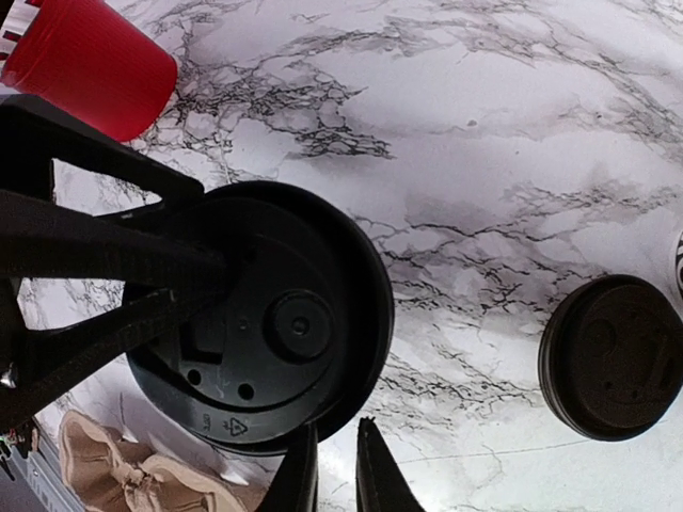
To set a sponge in the same half of the image as the black lid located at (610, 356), should the robot put it in the left or right half? right
Comparing closeness to the camera, which of these claims is accurate: the black lid is nearer or the red cup is nearer? the black lid is nearer
In image pixels, stepping by dx = x of the black lid minus x of the red cup moves you which way, right or left? right
If you stood in front of the camera facing into its lens, which hand would be on the side of the red cup: left or right? right
